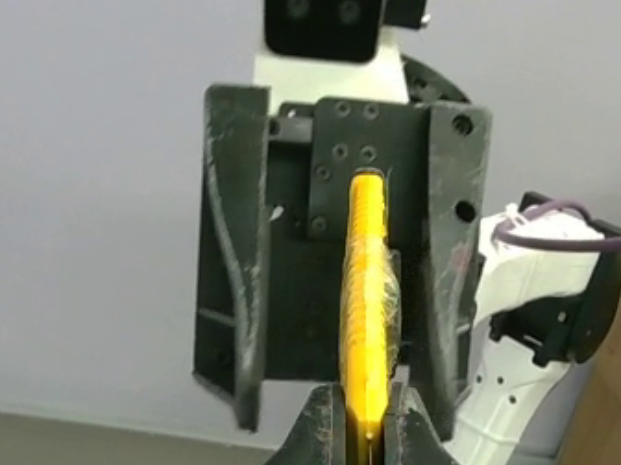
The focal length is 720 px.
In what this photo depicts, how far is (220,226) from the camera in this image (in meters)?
0.227

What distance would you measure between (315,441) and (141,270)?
2.629 feet

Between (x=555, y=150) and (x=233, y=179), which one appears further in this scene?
(x=555, y=150)

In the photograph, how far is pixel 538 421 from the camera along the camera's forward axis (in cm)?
92.8

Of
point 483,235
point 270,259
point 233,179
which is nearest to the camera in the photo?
point 233,179

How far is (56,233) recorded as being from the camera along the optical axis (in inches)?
34.32

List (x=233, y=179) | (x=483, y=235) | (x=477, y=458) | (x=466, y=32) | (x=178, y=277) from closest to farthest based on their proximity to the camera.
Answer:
1. (x=233, y=179)
2. (x=483, y=235)
3. (x=477, y=458)
4. (x=466, y=32)
5. (x=178, y=277)

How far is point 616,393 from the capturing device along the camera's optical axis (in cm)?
79.6

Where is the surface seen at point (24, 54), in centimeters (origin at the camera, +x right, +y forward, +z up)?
(-29.5, 79.5, 18.3)

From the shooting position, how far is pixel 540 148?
0.802 m

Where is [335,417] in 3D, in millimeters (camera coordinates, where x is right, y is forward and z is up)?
(4, 120, -31)

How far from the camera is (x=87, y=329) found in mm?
917

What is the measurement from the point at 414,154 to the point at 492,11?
1.823 ft

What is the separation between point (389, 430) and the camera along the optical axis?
11.3 centimetres

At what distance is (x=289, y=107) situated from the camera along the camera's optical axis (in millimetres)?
272

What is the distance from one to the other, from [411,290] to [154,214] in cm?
65.9

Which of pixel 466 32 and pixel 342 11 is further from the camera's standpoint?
pixel 466 32

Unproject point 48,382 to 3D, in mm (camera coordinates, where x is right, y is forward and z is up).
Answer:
(-341, 953, -198)

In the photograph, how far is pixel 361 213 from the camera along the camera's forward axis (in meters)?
0.188

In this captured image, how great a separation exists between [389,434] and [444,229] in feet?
0.404

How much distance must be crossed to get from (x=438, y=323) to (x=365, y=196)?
4.1 centimetres

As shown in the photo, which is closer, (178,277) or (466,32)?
(466,32)

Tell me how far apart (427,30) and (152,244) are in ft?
1.291
